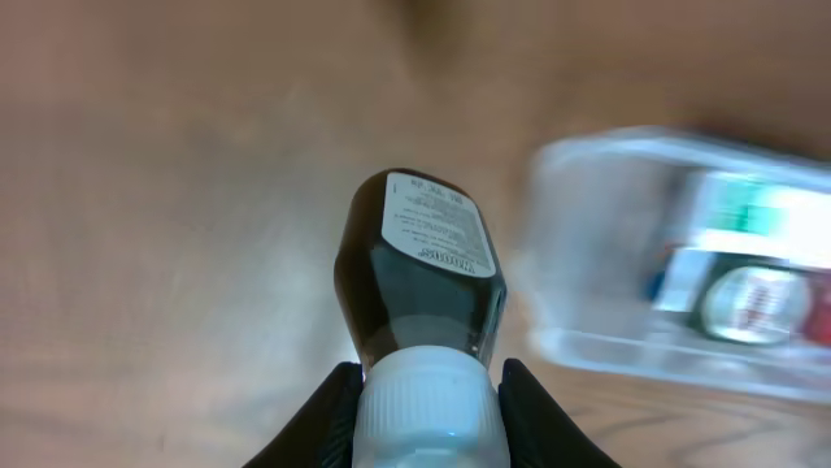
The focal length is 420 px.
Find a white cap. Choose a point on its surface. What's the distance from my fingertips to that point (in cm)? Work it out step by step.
Where the fingertips would meet: pixel (414, 384), depth ≈ 9.5 cm
White cap: pixel (429, 424), depth ≈ 7.1 cm
Ahead = object depth - fingertip depth = 7.1 - 9.5 = -2.4 cm
Right of the fingertips ≈ 0.3 cm
Down from the fingertips ≈ -0.2 cm
Distance = sqrt(ahead^2 + right^2 + down^2) = sqrt((-2.4)^2 + 0.3^2 + (-0.2)^2) = 2.4 cm
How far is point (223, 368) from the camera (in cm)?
33.0
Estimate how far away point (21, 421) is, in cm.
32.0
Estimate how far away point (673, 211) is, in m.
0.34
